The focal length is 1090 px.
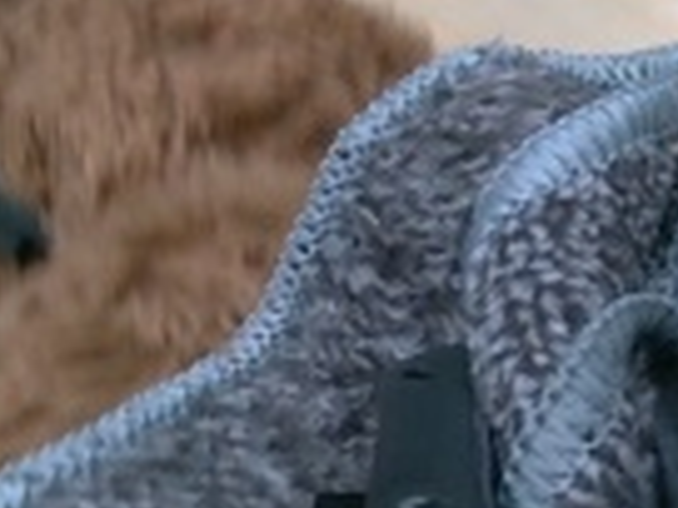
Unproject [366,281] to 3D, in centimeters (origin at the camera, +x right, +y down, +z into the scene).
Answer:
(0.4, 0.4, 14.0)

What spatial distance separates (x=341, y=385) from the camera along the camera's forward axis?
5.18 inches

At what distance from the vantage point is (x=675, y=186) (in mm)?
121

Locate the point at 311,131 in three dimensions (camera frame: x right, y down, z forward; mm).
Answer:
(-4, -20, 184)

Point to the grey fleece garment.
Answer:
[481, 231]

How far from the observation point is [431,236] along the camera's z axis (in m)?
0.138

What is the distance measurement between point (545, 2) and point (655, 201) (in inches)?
10.82

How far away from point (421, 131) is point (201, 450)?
5.2 centimetres

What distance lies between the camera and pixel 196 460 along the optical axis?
0.417 feet

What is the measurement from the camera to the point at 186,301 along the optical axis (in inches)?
6.71

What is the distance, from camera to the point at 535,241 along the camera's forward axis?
0.107 metres

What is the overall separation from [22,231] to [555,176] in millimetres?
106

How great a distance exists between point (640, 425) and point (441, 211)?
5.5 centimetres

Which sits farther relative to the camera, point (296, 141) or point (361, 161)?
point (296, 141)

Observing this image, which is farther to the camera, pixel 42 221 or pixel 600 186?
pixel 42 221

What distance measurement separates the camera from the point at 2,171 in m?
0.193

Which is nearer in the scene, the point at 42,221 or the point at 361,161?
the point at 361,161

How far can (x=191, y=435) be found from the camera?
5.17 inches
